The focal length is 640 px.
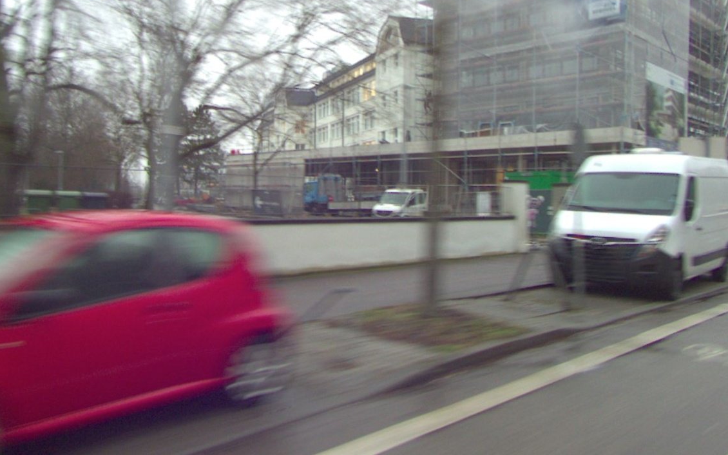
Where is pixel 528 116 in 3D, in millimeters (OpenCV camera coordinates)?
(11745, -7878, 49141)

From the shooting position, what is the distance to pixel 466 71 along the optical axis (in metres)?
52.2

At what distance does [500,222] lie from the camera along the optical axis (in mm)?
17069

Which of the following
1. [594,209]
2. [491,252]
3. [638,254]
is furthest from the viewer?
[491,252]

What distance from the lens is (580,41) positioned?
4669 centimetres

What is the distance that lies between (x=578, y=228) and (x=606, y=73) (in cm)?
3937

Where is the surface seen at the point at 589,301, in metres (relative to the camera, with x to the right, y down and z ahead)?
(3.32, 1.06, 10.42)

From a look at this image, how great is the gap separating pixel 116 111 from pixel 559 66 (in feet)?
143

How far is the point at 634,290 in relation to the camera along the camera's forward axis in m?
11.8

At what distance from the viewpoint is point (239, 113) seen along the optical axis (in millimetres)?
27551

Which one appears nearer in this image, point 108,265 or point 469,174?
point 108,265

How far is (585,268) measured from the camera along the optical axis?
37.6 ft

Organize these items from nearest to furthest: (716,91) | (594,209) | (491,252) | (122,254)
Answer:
1. (122,254)
2. (594,209)
3. (491,252)
4. (716,91)

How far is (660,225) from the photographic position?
441 inches

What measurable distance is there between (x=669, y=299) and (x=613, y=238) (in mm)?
1227

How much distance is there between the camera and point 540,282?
1207 centimetres

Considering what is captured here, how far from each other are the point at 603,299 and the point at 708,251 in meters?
3.06

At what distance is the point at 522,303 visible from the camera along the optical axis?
32.9 feet

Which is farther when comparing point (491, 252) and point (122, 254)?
point (491, 252)

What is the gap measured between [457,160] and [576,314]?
151ft

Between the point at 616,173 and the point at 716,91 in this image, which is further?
the point at 716,91

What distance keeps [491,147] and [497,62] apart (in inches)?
255

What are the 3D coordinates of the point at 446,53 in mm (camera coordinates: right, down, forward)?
(931, -1951, 7605)
